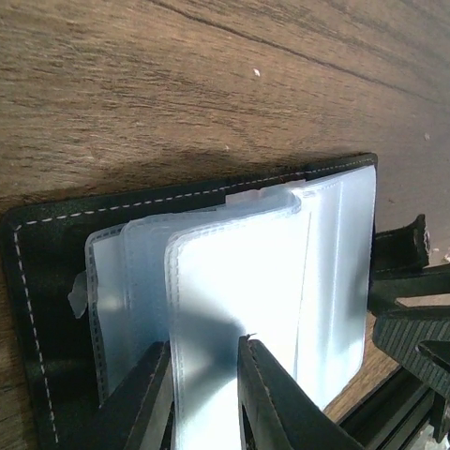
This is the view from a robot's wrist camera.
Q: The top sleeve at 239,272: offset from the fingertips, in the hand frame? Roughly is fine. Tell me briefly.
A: Move 8 mm right, 23 mm up and 7 mm forward.
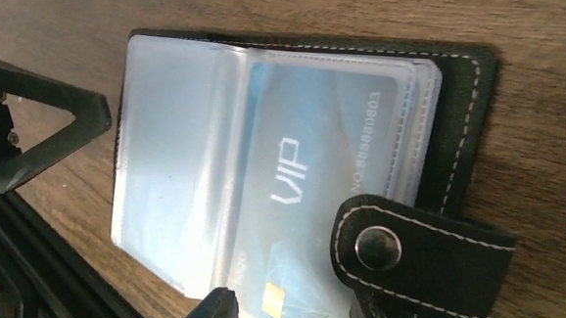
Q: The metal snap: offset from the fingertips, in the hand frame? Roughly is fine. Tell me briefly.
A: Move 19 mm right, 21 mm up and 1 mm back.
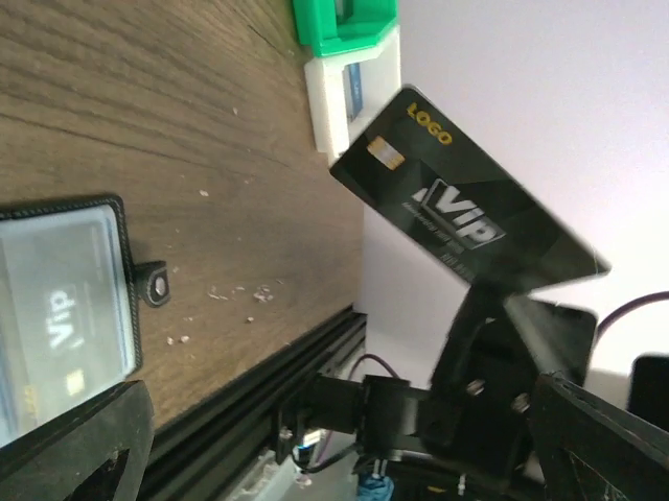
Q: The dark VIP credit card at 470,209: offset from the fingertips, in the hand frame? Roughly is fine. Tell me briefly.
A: Move 43 mm right, 28 mm up and 56 mm forward.
